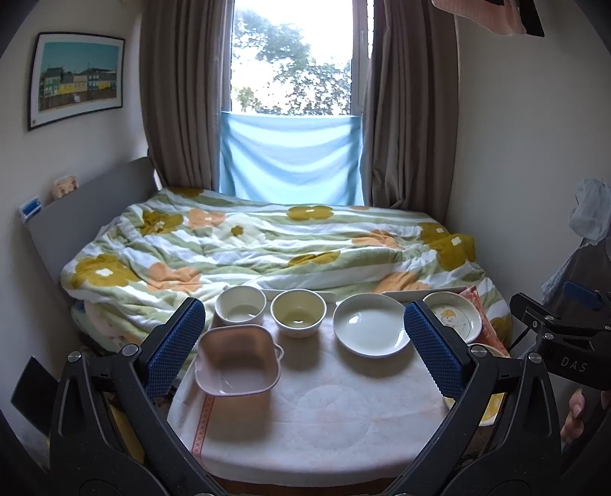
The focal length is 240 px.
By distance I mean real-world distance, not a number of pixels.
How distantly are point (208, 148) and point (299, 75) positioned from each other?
80.6 centimetres

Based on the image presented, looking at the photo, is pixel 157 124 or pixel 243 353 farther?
pixel 157 124

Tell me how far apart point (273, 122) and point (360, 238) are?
98.3 centimetres

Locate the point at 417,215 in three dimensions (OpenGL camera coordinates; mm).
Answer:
(739, 206, -1420)

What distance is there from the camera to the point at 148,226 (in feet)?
3.48

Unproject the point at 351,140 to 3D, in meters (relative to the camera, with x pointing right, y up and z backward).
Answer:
(0.320, 0.742, -1.502)

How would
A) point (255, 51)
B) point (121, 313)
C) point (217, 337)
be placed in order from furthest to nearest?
1. point (255, 51)
2. point (121, 313)
3. point (217, 337)

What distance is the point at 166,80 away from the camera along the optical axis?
1.07 metres

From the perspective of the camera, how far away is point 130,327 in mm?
568

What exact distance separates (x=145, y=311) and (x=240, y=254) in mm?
502

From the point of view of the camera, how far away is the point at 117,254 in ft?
2.70

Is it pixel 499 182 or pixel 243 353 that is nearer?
pixel 243 353

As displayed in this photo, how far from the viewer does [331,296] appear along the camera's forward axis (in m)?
0.56

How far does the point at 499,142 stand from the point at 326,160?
3.781 ft

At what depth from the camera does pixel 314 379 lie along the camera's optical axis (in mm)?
391

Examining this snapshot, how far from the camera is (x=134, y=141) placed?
118.3 cm

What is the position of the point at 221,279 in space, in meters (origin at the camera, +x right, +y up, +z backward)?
(-0.338, -0.130, -0.904)

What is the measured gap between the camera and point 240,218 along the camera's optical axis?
124.5cm

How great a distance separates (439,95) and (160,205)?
188.4cm

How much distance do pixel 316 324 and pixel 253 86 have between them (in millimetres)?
1591

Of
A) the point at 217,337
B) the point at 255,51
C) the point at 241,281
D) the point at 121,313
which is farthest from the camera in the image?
the point at 255,51

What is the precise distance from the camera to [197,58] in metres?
1.00

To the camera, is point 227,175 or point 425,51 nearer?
point 425,51
